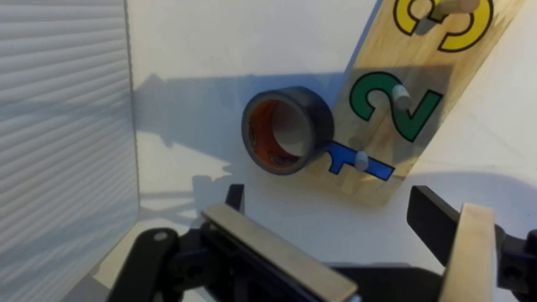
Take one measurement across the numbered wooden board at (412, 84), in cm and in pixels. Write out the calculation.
Actual size ≈ 5.4 cm
Edges: (360, 49), (450, 110)
Apparent size = sqrt((450 - 360)^2 + (110 - 49)^2) = 109 px
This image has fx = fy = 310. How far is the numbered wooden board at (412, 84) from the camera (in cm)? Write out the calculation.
Depth = focal length * actual size / apparent size = 310 * 5.4 / 109 = 15.4 cm
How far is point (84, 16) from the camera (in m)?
0.157
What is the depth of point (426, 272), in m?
0.092
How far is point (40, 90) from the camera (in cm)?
14.2
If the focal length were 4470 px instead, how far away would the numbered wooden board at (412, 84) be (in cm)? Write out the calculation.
Depth = focal length * actual size / apparent size = 4470 * 5.4 / 109 = 221.4 cm
